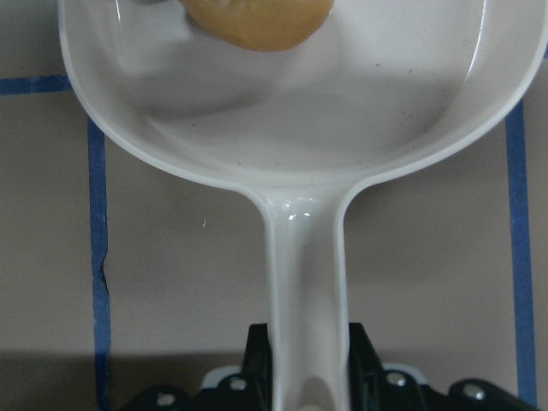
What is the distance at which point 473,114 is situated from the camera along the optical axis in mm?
192

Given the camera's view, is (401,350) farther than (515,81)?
Yes

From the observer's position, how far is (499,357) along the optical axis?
0.717 ft

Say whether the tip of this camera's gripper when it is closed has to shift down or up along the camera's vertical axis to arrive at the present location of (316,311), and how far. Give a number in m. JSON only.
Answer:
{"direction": "up", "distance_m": 0.018}

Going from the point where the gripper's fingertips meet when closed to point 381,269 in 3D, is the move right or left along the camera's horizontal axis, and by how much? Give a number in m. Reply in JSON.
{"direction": "right", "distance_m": 0.048}

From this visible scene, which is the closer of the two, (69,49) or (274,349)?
(274,349)

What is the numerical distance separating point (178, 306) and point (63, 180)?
0.10m

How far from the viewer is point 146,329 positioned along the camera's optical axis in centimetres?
23.0

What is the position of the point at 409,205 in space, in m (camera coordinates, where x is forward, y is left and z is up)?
(0.224, -0.075, 0.000)

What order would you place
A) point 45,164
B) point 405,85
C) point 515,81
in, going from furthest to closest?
1. point 45,164
2. point 405,85
3. point 515,81

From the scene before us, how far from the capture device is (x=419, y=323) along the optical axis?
0.727ft

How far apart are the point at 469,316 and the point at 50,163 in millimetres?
257

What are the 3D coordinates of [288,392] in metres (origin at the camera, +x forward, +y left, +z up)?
(0.141, -0.005, -0.066)

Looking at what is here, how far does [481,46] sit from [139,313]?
23.9 centimetres

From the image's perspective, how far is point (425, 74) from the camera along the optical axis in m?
0.22

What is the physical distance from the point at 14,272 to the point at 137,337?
0.08 metres

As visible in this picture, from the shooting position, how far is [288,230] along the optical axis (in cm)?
15.6

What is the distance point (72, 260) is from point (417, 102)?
0.22 m

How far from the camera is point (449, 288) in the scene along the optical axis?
0.726ft

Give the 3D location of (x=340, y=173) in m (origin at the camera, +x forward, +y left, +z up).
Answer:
(0.207, -0.034, 0.017)

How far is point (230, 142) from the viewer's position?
0.22 meters

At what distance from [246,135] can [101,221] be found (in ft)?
0.33

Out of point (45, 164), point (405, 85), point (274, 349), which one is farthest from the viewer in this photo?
point (45, 164)

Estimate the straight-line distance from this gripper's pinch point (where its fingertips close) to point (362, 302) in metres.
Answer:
0.07

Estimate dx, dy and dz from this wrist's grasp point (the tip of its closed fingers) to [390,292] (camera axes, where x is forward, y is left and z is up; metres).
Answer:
(0.063, -0.053, 0.009)

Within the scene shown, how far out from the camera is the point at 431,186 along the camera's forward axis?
22.3 cm

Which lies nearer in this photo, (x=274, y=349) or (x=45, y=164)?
(x=274, y=349)
